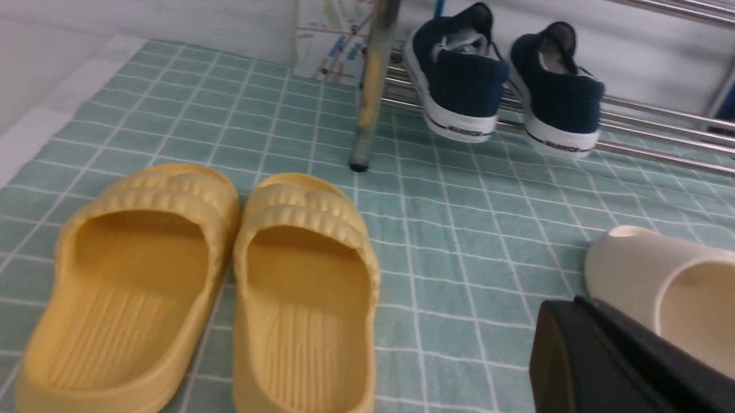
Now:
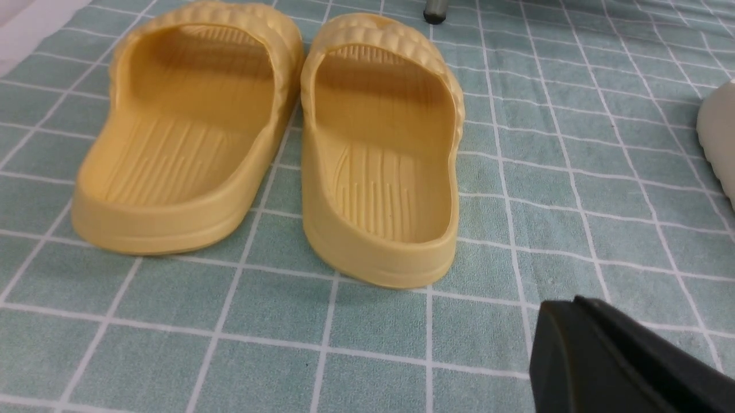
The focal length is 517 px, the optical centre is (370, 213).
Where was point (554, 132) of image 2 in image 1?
[462, 280]
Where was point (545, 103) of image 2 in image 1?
[455, 251]
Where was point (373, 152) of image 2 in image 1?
[300, 312]
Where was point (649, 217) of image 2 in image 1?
hidden
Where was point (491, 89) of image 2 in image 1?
[408, 238]
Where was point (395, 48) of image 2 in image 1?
[317, 227]
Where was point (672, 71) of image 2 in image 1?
[565, 214]
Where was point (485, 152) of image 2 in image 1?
[402, 304]
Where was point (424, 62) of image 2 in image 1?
[342, 238]
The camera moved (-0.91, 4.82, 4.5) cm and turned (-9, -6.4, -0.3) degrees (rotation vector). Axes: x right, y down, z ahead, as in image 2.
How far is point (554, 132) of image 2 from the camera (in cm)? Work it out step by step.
In image 1: (462, 280)
Lens distortion: small
Corrected for the turn = (462, 280) rotated by (9, 6.4, 0.3) degrees = (522, 200)
Parallax in y = 200 - 132 = 68 px
Pixels from centre = 200 - 213 = -13 px
Depth = (focal length * move down - pixels from centre * move ahead) / parallax = (517 * 4.82 - (-13) * 4.5) / 68 = (2491.94 - (-58.5)) / 68 = 2550.44 / 68 = 37.5 cm
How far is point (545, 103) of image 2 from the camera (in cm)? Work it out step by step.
In image 1: (455, 251)
Lens distortion: small
Corrected for the turn = (455, 251) rotated by (9, 6.4, 0.3) degrees = (516, 170)
Parallax in y = 170 - 103 = 67 px
Pixels from centre = 170 - 213 = -43 px
Depth = (focal length * move down - pixels from centre * move ahead) / parallax = (517 * 4.82 - (-43) * 4.5) / 67 = (2491.94 - (-193.5)) / 67 = 2685.44 / 67 = 40.1 cm
